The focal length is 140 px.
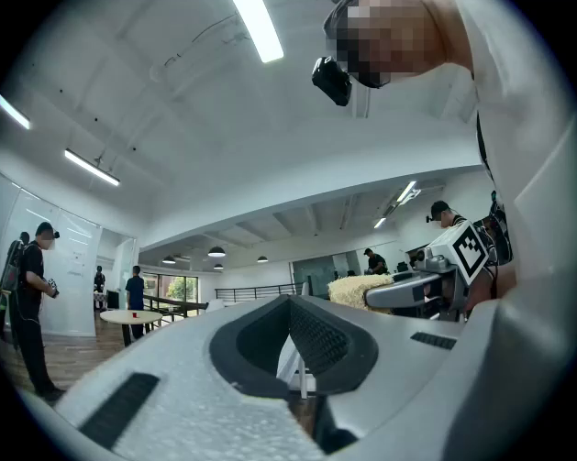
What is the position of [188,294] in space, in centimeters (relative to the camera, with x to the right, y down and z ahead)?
(-503.0, 327.2, 577.7)

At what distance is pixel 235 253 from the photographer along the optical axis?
707.7 cm

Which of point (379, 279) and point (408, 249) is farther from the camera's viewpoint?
point (408, 249)

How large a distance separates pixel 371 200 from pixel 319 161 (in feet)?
12.781

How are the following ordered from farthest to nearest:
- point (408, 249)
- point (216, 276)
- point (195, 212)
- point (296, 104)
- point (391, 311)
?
point (216, 276) > point (408, 249) > point (195, 212) > point (296, 104) > point (391, 311)

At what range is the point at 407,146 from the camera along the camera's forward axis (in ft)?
4.628

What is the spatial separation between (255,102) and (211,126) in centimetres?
89.8

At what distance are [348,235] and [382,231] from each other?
1.829 m

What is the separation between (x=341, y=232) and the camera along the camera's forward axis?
6540 millimetres

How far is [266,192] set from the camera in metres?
1.802

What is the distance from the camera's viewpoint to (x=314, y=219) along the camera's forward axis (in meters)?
5.572

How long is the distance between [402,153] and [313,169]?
4.160ft

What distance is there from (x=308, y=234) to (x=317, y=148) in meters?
5.239

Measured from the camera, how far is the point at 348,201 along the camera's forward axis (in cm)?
441.8

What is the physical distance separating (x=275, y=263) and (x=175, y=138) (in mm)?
6065

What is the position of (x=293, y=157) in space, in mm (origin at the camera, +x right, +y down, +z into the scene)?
(66, -1054, 1846)

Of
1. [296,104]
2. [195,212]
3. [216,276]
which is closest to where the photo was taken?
[296,104]

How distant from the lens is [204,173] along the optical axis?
238.6 centimetres

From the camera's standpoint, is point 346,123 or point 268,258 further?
point 268,258

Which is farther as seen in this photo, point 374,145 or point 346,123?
point 346,123

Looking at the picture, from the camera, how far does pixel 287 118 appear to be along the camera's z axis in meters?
1.926

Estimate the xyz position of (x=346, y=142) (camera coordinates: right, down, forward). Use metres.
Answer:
(0.818, -1.242, 1.678)

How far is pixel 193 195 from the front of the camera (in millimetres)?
2310
